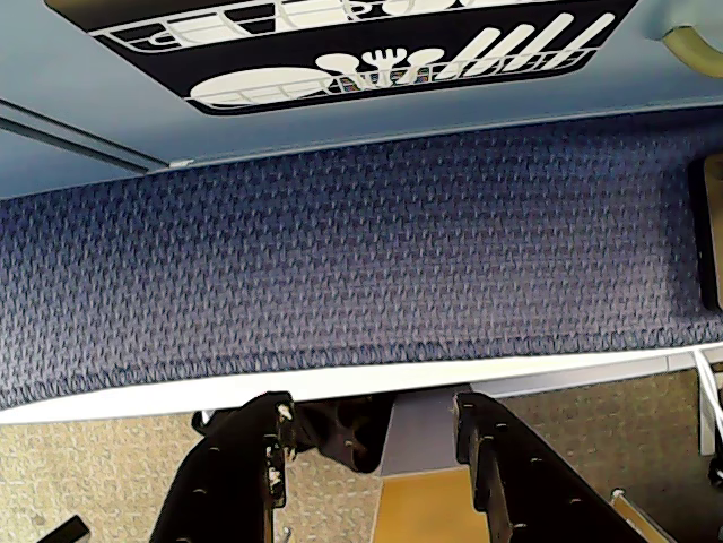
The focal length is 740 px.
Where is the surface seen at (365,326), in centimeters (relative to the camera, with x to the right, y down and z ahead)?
(-0.9, 2.4, 31.0)

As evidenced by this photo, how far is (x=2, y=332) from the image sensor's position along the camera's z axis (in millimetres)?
313

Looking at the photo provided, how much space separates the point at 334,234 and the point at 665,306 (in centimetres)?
14.3

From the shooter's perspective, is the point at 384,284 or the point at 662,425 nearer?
the point at 384,284

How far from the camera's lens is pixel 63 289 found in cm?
30.9

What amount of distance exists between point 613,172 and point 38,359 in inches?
10.18

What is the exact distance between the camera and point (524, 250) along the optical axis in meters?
0.30

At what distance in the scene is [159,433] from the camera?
1.05 m

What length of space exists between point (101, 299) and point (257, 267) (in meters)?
0.07

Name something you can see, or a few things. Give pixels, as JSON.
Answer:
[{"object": "dishwasher door", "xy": [340, 58]}]

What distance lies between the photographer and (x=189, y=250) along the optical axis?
0.31 meters

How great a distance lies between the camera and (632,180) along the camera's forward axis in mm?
302

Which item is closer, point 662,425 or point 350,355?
point 350,355

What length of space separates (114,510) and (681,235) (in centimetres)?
101.9

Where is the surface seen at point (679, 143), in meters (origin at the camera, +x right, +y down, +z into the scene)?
(0.121, -0.051, 0.300)

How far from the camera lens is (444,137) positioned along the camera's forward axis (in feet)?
0.99

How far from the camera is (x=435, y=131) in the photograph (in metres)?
0.30
